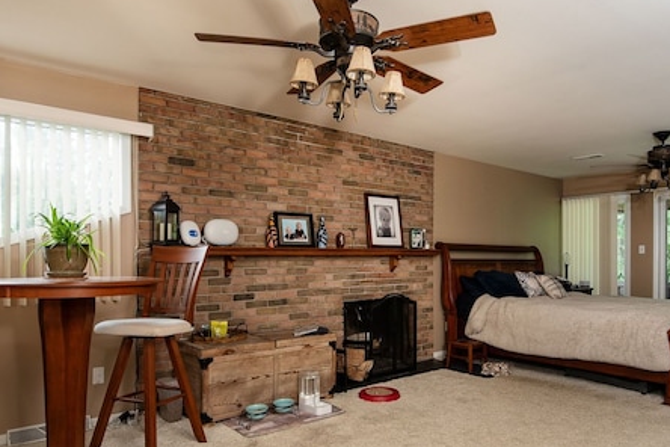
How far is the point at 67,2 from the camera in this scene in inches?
101

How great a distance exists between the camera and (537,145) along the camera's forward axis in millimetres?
5174

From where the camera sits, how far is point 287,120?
4439 mm

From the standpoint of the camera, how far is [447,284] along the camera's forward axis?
529cm

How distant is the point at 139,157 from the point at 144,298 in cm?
101

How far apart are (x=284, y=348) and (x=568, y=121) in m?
3.08

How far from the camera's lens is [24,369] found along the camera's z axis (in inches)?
126

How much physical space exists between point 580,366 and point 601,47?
2.73 metres

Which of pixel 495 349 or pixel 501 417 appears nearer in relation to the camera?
pixel 501 417

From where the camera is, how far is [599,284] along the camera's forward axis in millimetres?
6628

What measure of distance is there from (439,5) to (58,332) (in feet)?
7.70

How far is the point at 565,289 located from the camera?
5794 mm

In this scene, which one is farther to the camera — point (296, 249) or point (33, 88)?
point (296, 249)

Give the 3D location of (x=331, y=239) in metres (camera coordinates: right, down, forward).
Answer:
(-0.02, 0.16, 4.70)

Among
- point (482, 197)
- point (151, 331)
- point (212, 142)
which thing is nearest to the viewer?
point (151, 331)

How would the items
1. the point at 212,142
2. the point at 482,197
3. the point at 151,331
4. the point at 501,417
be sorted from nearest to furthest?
the point at 151,331, the point at 501,417, the point at 212,142, the point at 482,197

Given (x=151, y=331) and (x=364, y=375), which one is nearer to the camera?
(x=151, y=331)

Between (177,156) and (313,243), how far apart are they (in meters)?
1.35

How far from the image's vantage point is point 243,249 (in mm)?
3866

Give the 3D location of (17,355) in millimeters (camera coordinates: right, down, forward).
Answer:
(-1920, 814, 3191)

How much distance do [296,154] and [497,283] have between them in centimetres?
257

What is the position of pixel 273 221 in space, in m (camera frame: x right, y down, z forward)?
(-0.50, -0.01, 4.30)

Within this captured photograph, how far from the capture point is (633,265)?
6.35 metres
